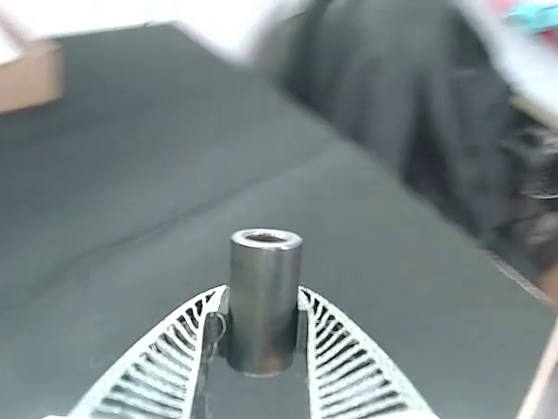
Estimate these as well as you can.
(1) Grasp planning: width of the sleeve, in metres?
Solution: 0.019 metres
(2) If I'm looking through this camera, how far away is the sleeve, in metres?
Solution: 0.117 metres
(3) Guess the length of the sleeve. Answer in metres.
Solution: 0.041 metres
